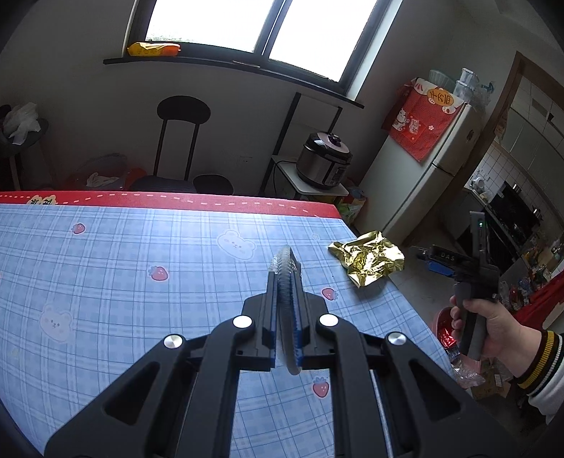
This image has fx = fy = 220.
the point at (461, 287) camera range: 24.0 cm
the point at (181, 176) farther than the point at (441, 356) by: 92.6 cm
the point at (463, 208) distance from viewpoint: 234.8 cm
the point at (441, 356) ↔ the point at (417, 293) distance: 154.9 cm
